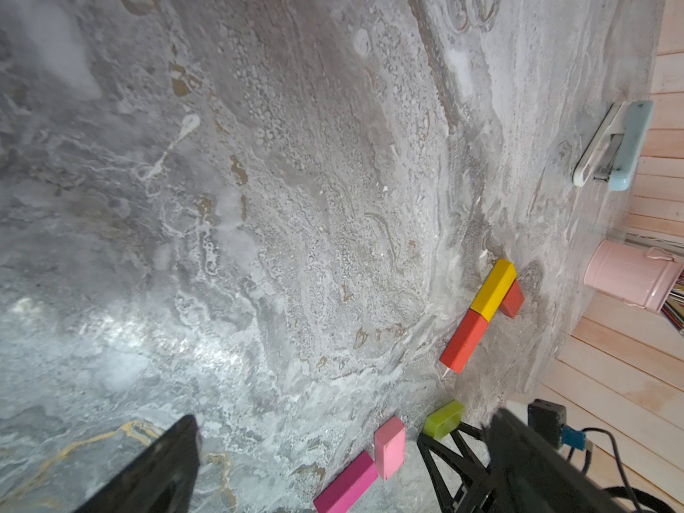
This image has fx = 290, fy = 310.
From the end effector fingertips to the light pink block at x=389, y=437 it is 208 mm.
Lining my fingers up with the yellow block at x=502, y=275 takes a sideways move of 161 mm to the right.
The lime green rectangular brick at x=444, y=421 is located 299 mm from the end effector's fingertips.
